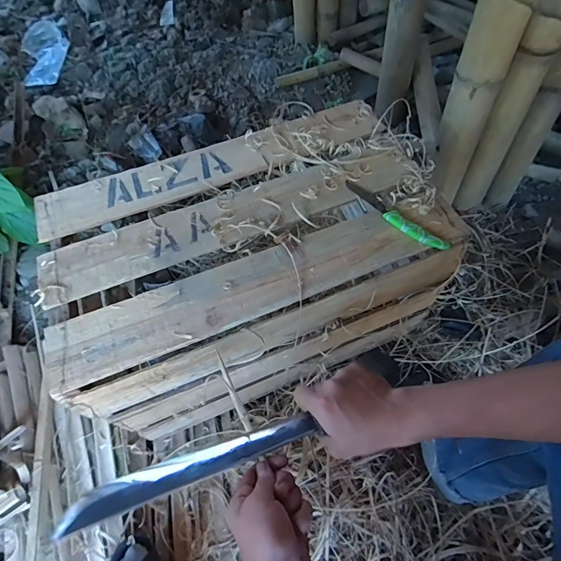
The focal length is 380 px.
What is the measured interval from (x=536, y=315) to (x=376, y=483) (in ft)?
1.397

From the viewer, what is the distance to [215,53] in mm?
1411

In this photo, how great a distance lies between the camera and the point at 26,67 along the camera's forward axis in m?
1.387

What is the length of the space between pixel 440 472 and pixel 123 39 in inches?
69.75

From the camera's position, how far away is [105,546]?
67.6cm

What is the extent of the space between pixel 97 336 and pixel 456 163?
76.2 centimetres

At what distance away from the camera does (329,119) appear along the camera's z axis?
67.1 centimetres

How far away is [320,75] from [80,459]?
1.303 m

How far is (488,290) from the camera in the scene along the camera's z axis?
0.788 metres

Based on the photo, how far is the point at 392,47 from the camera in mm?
1059

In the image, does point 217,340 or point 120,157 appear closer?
point 217,340

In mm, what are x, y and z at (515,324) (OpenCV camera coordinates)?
(442, 82, 717)

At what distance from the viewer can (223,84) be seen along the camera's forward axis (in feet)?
4.425

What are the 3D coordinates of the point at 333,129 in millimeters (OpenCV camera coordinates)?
(91, -259, 655)

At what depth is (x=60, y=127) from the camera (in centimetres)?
123.8

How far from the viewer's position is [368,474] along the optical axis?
2.211ft

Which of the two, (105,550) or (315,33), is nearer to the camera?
(105,550)

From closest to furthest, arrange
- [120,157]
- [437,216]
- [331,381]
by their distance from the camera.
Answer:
[331,381]
[437,216]
[120,157]

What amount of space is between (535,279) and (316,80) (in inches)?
36.69

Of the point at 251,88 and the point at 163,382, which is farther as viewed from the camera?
the point at 251,88

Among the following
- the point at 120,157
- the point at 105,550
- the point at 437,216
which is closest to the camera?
the point at 437,216

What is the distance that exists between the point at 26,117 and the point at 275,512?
141.0cm

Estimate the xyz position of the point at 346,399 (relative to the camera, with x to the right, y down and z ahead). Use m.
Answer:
(0.069, 0.123, 0.394)
